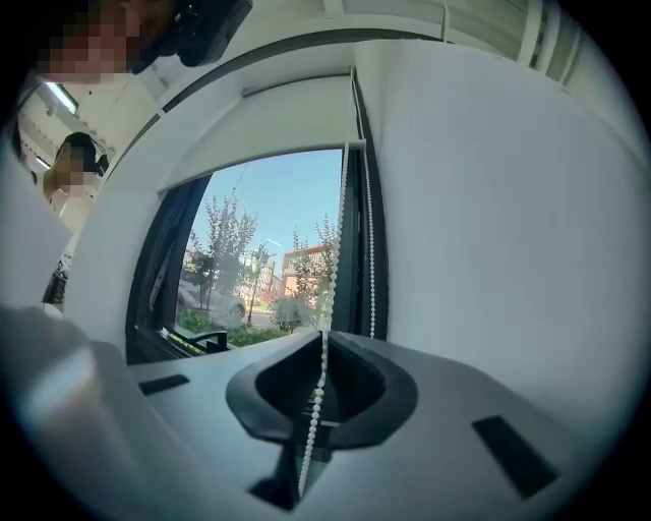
How far into the scene is point x=349, y=193, counting from the camera? Reply in plain English. Answer: The depth of point x=349, y=193 is 0.312 m.
How far into the scene is point x=316, y=339, counting from the camera? Reply in plain English. Answer: The depth of point x=316, y=339 is 0.091 m.
How far into the scene is point x=377, y=272, counting from the camera? Reply in plain English. Answer: The depth of point x=377, y=272 is 0.212 m.
How far into the scene is point x=383, y=297, counting from the camera? Reply in plain English. Answer: The depth of point x=383, y=297 is 0.200 m.
How far into the scene is point x=374, y=166, counting from the camera? Reply in plain English. Answer: The depth of point x=374, y=166 is 0.273 m.
How far into the scene is point x=342, y=327, counting from the camera? Reply in plain English. Answer: The depth of point x=342, y=327 is 0.229 m.
